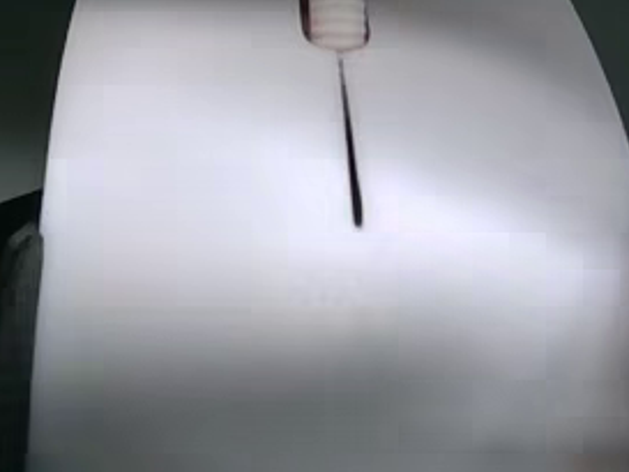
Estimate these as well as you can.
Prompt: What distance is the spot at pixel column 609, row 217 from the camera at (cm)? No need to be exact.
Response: I'd say 8 cm.

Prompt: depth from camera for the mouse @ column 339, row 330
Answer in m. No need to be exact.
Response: Its depth is about 0.08 m.

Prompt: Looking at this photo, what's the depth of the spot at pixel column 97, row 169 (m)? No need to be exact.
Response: Estimated at 0.08 m.

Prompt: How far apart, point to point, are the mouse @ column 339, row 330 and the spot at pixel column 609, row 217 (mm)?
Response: About 27 mm.

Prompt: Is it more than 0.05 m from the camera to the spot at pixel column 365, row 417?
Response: yes

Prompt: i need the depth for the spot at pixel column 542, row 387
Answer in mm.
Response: It's roughly 77 mm from the lens.

